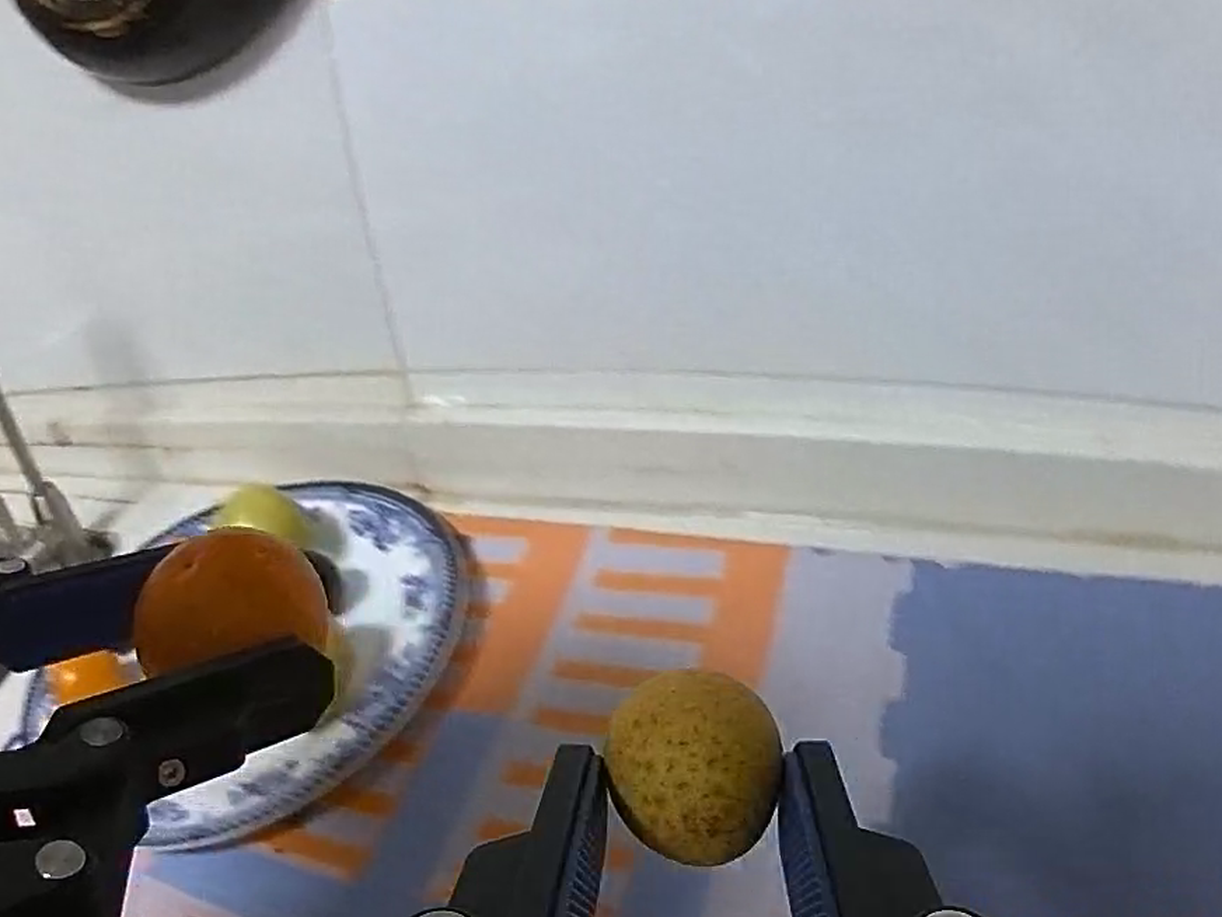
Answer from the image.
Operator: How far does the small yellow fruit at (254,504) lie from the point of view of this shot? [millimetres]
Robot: 347 millimetres.
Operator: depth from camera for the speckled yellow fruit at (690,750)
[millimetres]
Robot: 112 millimetres or so.
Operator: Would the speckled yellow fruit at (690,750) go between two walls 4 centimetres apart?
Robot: yes
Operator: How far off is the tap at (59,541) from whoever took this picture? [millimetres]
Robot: The camera is 402 millimetres from the tap at (59,541).
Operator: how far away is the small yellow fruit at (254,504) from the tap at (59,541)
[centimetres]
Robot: My estimate is 18.2 centimetres.
